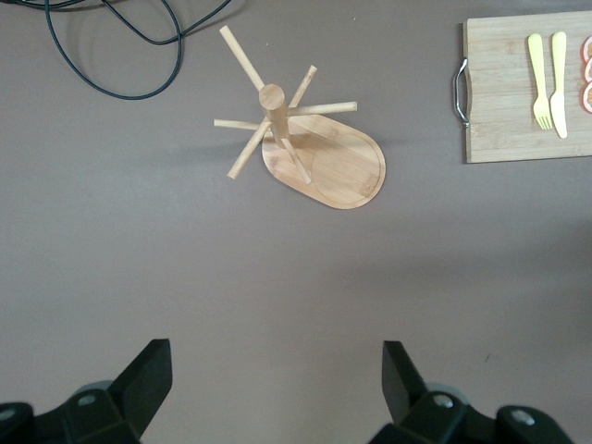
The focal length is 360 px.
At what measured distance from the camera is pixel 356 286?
642 mm

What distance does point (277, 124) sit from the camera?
404 millimetres

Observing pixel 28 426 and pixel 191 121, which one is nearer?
pixel 28 426

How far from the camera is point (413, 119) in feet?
2.032

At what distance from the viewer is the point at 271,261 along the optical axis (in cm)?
63.7

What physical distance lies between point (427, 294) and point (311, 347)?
0.758 ft

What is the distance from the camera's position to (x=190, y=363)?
0.650 metres

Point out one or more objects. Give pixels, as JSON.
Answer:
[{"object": "wooden mug tree", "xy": [302, 144]}]

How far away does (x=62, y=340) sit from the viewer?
64.4cm

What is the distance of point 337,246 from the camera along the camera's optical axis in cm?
63.6

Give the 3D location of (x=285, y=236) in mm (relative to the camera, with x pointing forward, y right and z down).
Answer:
(634, -24, 18)

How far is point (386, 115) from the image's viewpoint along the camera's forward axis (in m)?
0.618

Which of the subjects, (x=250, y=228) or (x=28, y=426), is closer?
(x=28, y=426)

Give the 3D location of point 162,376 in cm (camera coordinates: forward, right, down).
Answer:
(14.5, -5.6, 6.1)

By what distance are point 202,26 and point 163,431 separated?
0.728 metres

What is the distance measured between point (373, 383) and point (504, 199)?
0.408 metres

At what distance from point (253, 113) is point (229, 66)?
0.089 meters
